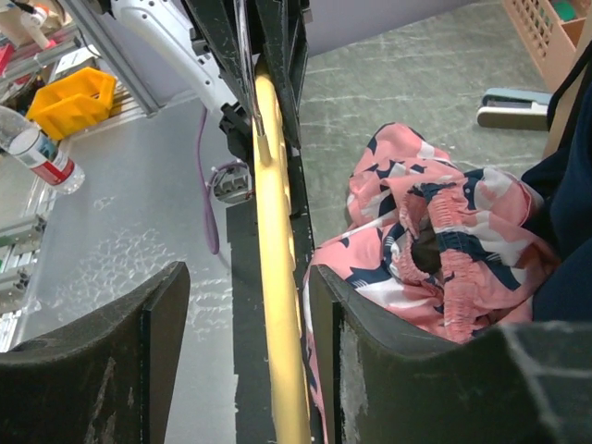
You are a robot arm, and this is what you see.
Q1. I'm trying to figure out which is closer to the gripper's fingertips, the yellow bar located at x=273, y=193 or the silver hook. Which is it?
A1. the yellow bar

Q2. In the frame, is the yellow bar to the right or to the left of the plain navy garment located at x=591, y=180?
A2. left

Q3. Which way across the photo must the yellow bar be dragged so that it reaches the cartoon-print cloth located at x=436, y=253? Answer right or left.
A3. right

Q4. The silver hook is staying where it is; to get the cartoon-print cloth located at x=436, y=253 there, must it go farther from the camera or closer to it?
A4. closer

Q5. camera-relative depth of the plain navy garment located at x=591, y=180 versus the cartoon-print cloth located at x=436, y=253: farther or closer?
A5. closer

